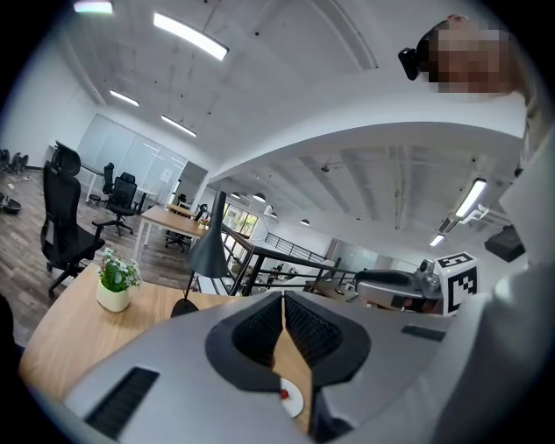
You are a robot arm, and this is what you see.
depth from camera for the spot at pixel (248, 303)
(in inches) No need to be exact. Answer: Approximately 3 in.
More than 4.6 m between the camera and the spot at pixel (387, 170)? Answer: No.
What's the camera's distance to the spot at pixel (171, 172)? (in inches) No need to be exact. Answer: The camera is 148 in from the spot at pixel (171, 172).
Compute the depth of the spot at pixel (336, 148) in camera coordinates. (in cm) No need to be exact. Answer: Its depth is about 108 cm.
